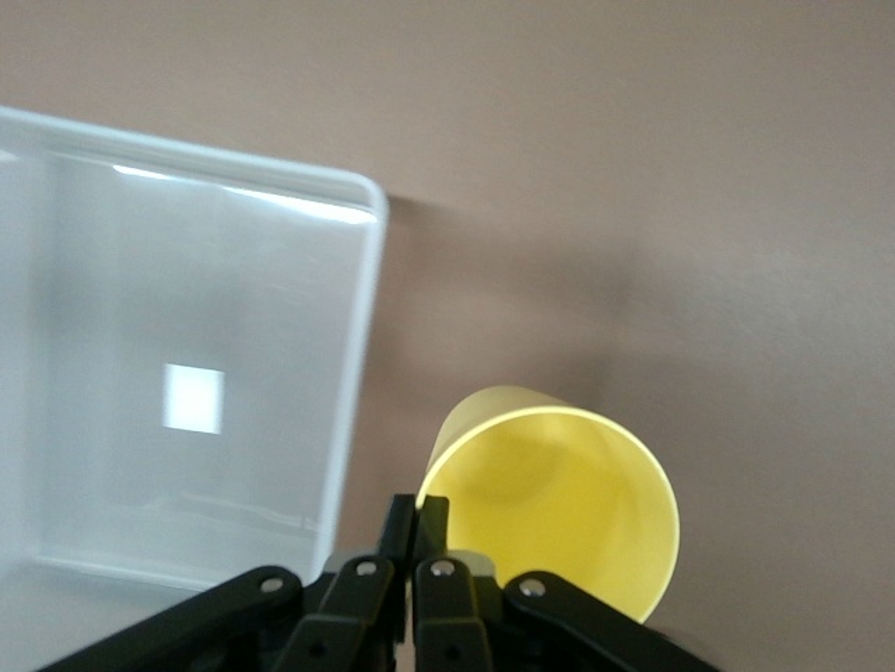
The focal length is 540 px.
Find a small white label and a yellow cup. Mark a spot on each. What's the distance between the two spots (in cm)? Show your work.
Small white label: pixel (193, 391), depth: about 37.0 cm
Yellow cup: pixel (554, 489), depth: about 24.2 cm
Gap across the image: about 22.5 cm
Depth gap = 37.0 - 24.2 = 12.8 cm
Total distance = sqrt(gap across the image^2 + depth gap^2) = sqrt(22.5^2 + 12.8^2) = 25.9 cm
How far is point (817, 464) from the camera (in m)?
0.39
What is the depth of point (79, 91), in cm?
33.1
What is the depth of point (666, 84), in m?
0.33
